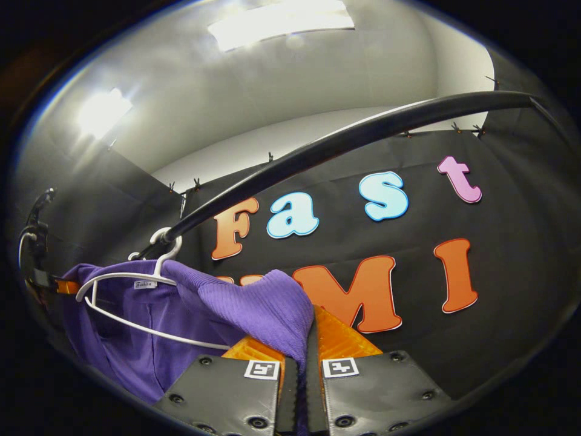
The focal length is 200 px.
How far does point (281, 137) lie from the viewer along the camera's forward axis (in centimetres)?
178.5

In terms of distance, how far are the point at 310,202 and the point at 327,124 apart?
131.9cm

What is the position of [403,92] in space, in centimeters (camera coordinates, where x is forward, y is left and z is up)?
(143.9, -122.9, 160.4)

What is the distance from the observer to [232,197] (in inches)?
6.88

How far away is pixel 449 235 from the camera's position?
544mm

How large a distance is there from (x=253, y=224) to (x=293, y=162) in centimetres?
81.6

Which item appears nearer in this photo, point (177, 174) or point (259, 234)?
point (259, 234)

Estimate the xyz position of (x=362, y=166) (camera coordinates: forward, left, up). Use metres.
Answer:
(0.853, -0.344, 0.280)

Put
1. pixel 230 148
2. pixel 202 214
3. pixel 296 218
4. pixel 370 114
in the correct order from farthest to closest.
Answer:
pixel 230 148 → pixel 370 114 → pixel 296 218 → pixel 202 214

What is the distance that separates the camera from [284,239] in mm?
816

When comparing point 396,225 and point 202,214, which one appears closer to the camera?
point 202,214

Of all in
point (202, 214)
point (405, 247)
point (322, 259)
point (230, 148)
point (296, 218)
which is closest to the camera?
point (202, 214)

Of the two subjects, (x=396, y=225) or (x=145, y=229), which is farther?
(x=145, y=229)

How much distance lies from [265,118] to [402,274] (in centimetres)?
214.4

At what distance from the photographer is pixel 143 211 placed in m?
0.910

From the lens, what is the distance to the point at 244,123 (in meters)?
1.973

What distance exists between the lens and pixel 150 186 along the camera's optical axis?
100.4 centimetres

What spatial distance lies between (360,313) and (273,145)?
172.9cm

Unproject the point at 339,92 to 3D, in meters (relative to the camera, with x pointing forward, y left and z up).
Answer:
(1.590, -0.493, 1.493)

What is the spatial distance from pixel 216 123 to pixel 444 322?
262.9cm

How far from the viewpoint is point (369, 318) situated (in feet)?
1.743

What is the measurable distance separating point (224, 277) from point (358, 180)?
805 mm

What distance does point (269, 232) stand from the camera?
86.5 cm
